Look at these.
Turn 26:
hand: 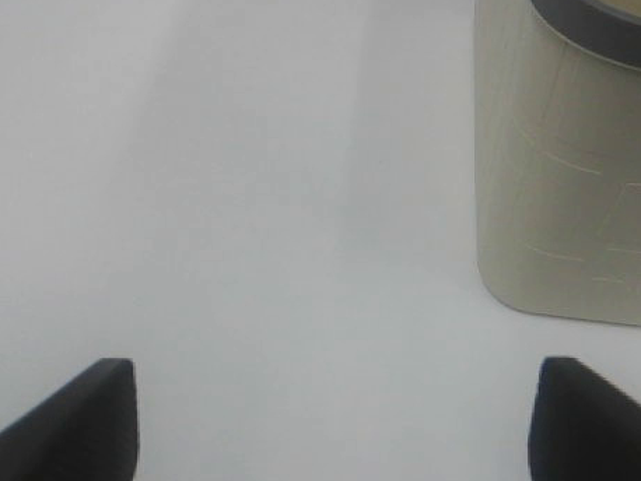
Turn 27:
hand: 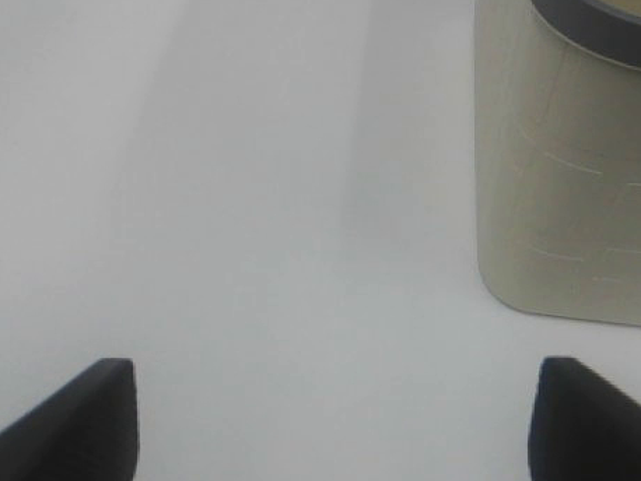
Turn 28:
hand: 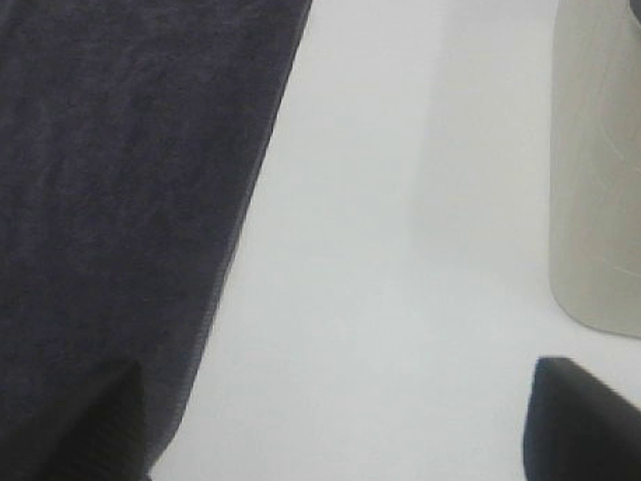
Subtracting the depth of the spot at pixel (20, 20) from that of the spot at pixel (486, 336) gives -16.6 cm.
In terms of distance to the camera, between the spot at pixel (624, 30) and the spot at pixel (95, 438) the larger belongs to the spot at pixel (624, 30).
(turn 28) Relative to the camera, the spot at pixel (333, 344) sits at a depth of 38.9 cm.
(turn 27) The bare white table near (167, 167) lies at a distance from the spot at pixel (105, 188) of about 4.1 cm.
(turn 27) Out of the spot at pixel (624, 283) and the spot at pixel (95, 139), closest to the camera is the spot at pixel (624, 283).
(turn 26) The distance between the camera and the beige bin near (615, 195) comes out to 31.5 cm.
